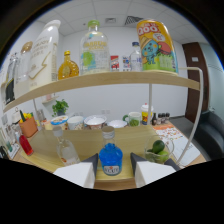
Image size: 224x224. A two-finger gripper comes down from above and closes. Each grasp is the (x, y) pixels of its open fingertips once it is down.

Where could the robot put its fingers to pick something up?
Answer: [[96, 143], [123, 147]]

